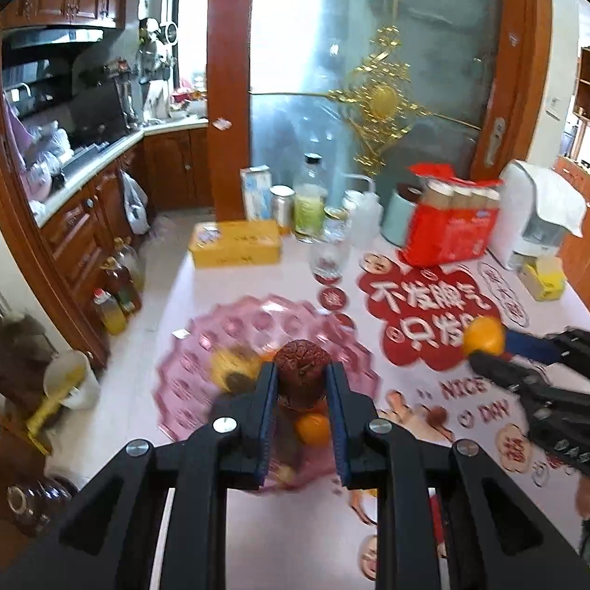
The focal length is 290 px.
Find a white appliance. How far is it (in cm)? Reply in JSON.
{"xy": [533, 215], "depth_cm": 50.8}
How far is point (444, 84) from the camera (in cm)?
48.7
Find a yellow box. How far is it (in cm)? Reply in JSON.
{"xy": [234, 249], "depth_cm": 55.6}
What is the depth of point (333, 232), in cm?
64.8
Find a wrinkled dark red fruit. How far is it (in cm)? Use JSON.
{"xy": [302, 371], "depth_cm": 11.9}
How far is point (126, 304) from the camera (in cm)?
133.5
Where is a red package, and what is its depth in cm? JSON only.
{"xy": [451, 222], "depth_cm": 54.4}
